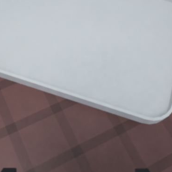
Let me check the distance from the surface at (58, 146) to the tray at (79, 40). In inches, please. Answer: Approx. 4.5 inches
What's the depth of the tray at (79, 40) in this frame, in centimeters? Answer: Approx. 26.3 centimeters
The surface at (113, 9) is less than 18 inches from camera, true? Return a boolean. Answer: True
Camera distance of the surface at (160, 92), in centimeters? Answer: Approx. 24.7 centimeters
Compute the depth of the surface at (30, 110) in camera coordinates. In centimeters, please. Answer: Approx. 23.2 centimeters
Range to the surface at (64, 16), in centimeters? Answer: Approx. 27.3 centimeters
